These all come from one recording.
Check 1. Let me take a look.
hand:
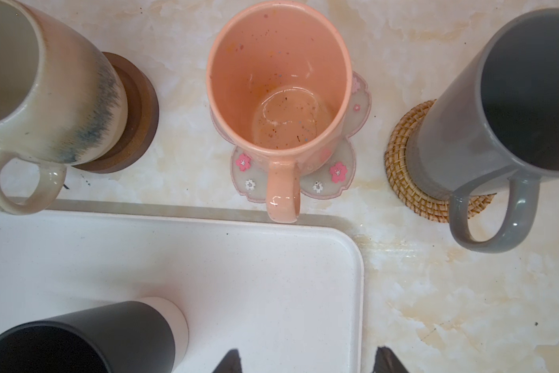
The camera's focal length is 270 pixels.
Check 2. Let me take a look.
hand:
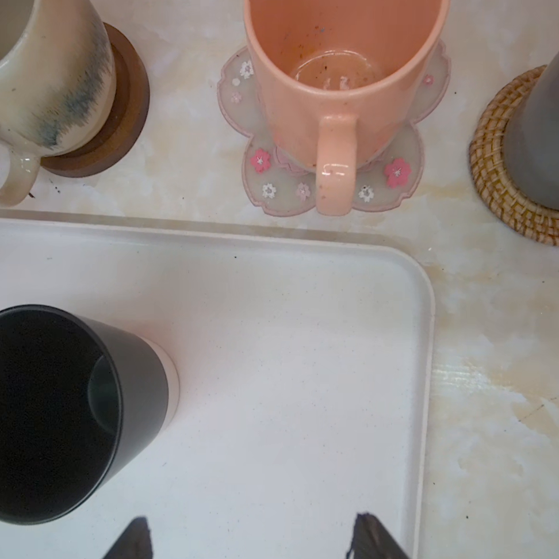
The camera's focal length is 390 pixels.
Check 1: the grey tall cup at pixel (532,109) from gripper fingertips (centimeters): 21
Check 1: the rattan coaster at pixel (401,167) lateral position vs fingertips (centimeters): 9 to the right
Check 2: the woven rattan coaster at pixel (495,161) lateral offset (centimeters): 15 to the right
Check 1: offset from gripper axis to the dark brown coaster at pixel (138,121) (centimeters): 16 to the left / 5 up
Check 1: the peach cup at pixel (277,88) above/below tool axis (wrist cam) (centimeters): 7 up
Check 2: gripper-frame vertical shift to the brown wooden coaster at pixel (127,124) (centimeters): 8 up
